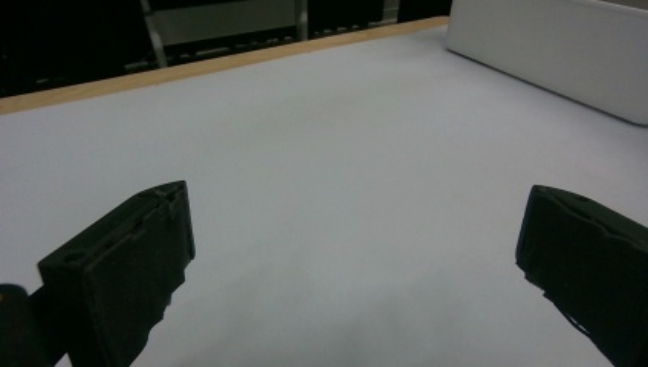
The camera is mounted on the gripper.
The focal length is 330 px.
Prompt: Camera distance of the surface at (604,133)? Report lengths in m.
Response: Roughly 0.312 metres.

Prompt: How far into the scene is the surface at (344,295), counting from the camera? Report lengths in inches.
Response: Estimated at 7.0 inches.

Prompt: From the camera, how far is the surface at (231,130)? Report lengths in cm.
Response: Its depth is about 30.0 centimetres.

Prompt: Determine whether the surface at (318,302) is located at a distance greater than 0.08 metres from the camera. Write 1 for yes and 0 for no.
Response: 1

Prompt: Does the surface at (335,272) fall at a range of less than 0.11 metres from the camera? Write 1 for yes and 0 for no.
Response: 0

